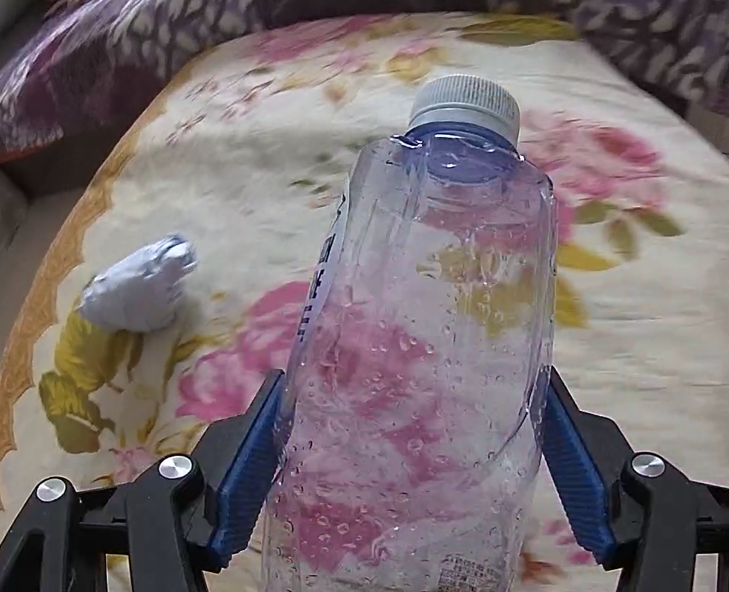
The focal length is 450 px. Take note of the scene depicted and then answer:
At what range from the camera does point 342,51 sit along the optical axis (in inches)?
14.04

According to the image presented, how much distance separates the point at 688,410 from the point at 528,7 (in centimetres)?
37.8

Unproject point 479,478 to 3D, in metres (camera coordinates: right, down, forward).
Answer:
(0.022, 0.037, 0.083)

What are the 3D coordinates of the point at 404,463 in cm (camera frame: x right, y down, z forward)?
(0.7, 3.3, 8.4)

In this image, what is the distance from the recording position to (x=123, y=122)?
65.4 centimetres

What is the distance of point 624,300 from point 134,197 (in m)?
0.391

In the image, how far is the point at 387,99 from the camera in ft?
0.977

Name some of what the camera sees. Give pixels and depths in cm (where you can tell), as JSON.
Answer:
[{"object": "clear crushed plastic bottle", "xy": [415, 374]}, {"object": "bedspread", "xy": [673, 300], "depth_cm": 17.9}]

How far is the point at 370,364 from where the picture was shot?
92mm

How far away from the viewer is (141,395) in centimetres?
26.4

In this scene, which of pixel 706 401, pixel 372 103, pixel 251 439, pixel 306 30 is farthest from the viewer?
pixel 306 30

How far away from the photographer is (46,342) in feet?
1.076

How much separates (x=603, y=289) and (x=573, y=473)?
0.144 m

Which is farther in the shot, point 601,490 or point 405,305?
point 405,305

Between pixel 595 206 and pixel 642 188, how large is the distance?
0.103 ft

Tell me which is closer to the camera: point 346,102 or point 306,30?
point 346,102

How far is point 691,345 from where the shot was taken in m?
0.167

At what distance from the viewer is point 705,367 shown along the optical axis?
6.30 inches
